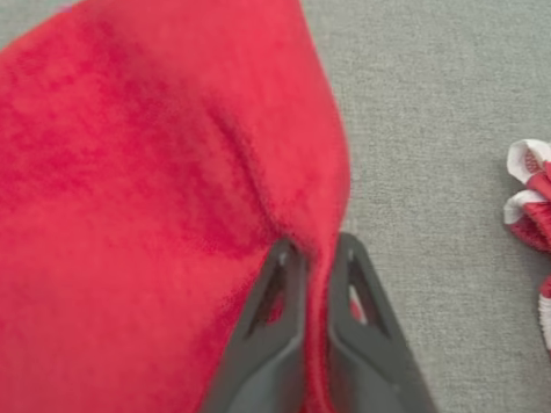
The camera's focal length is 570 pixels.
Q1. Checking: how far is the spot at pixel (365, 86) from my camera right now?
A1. 27.5 centimetres.

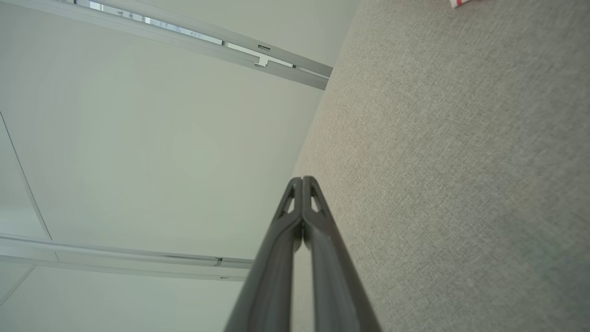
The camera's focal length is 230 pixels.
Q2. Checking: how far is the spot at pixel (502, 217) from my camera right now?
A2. 11.9 centimetres.

